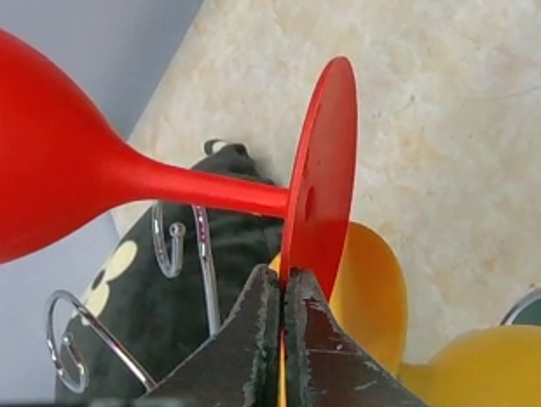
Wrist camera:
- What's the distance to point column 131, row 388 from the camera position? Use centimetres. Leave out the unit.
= 57.3
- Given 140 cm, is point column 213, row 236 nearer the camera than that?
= yes
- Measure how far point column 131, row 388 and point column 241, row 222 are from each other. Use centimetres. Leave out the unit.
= 18.2
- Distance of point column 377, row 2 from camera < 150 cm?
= yes
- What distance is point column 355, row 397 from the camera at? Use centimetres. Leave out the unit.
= 8.1
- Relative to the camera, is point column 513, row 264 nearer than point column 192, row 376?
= no
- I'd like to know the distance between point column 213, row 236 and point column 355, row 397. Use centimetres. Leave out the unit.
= 56.3
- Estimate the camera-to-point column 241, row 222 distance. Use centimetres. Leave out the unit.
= 65.5
